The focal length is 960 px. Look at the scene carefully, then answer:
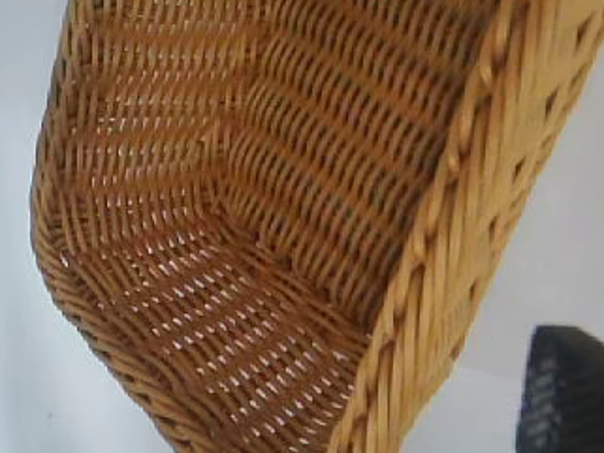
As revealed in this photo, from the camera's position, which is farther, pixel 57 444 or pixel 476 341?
pixel 57 444

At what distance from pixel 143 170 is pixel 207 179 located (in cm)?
3.1

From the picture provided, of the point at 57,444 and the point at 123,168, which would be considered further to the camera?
the point at 57,444

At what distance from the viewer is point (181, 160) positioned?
0.388m

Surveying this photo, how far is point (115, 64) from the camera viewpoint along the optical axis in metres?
0.360

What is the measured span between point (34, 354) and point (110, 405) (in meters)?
0.078

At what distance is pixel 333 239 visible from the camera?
1.208 feet

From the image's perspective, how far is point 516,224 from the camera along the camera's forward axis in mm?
314

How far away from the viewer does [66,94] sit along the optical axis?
1.163 ft

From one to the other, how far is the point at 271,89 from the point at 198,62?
31 millimetres

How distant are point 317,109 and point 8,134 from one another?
0.859 ft

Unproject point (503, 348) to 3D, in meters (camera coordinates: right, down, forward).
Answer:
(0.065, 0.039, 0.330)

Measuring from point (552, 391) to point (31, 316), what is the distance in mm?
482

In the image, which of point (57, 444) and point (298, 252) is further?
point (57, 444)

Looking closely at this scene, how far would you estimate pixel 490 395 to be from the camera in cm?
33.7

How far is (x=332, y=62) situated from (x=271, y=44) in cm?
3.2

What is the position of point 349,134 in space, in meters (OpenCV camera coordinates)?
(0.017, -0.034, 0.355)

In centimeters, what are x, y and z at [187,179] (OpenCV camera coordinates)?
(-4.7, -1.9, 39.2)

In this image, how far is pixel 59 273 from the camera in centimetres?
36.9

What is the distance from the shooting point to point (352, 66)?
0.350 metres

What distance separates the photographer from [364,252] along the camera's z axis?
36.0cm
